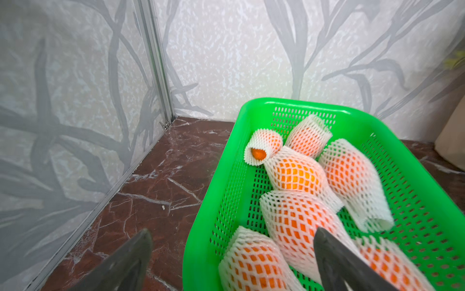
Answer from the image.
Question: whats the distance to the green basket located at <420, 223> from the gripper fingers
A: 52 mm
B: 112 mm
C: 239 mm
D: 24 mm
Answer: C

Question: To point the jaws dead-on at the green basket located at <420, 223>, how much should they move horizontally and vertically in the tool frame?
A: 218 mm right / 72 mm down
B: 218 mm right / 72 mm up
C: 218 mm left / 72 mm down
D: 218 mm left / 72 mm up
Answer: A

